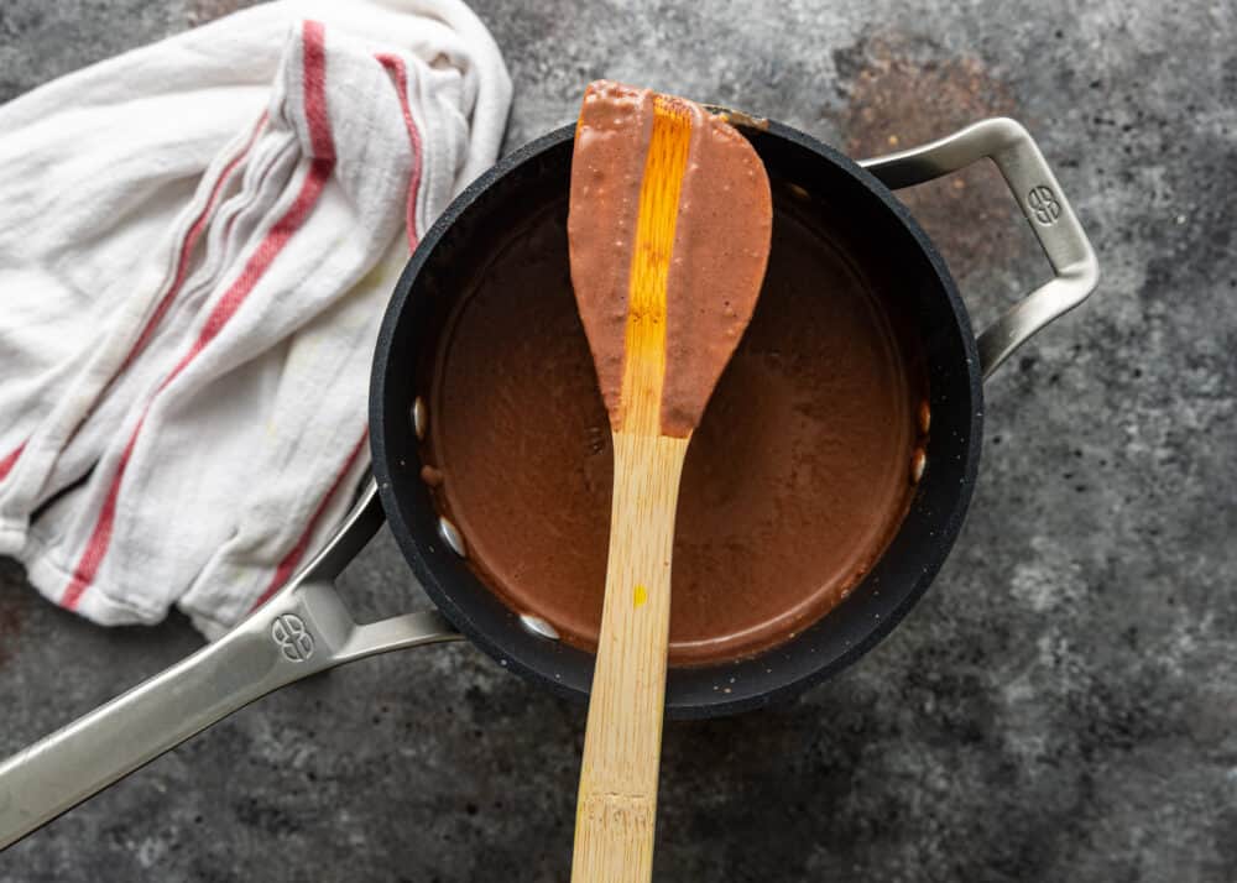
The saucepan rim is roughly 0.20 m across.
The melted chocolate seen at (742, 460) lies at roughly 0.58 m from the camera.
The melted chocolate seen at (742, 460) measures 0.17 m across.
